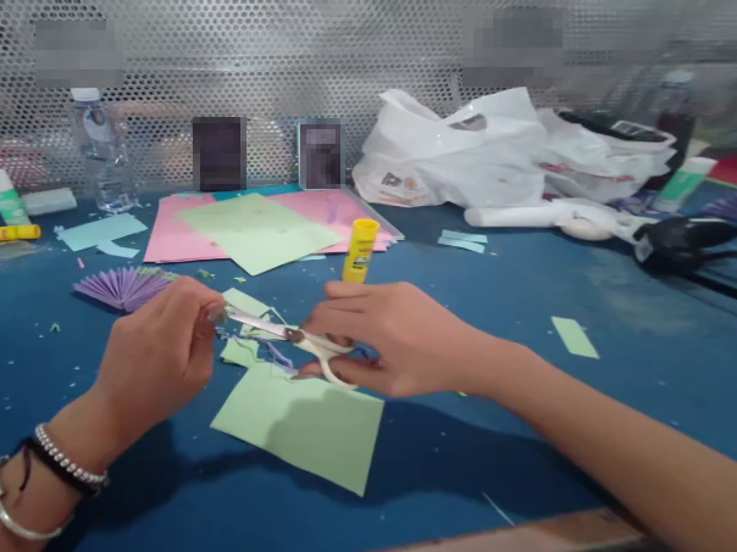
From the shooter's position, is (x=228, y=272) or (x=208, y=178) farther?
(x=208, y=178)

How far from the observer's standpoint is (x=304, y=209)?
0.574 metres

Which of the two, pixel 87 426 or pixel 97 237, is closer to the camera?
pixel 87 426

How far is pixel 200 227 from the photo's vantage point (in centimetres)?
48.9

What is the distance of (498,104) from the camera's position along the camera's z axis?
0.516 metres

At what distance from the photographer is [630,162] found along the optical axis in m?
0.667

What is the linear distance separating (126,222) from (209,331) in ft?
1.262

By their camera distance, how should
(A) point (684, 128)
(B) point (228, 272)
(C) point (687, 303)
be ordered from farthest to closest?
(A) point (684, 128)
(C) point (687, 303)
(B) point (228, 272)

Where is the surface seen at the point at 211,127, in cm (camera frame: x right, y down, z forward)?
(-22.7, -29.3, 50.1)

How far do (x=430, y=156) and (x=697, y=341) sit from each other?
0.344m

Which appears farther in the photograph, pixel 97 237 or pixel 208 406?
pixel 97 237

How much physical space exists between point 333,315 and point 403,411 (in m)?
0.127

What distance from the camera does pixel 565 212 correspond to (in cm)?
62.3

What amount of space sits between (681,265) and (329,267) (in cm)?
38.2

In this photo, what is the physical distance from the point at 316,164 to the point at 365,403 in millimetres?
463

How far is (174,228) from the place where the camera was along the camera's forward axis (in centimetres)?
47.9

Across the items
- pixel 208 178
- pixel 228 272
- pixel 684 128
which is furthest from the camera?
pixel 684 128

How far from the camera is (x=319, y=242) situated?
19.47 inches

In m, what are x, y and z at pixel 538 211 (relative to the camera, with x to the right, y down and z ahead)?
(0.226, -0.125, 0.615)

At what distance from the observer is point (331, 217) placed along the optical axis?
559mm

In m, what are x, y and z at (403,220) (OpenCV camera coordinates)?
(0.049, -0.109, 0.597)

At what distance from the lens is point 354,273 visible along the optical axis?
1.437 ft

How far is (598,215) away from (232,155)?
54.6 cm
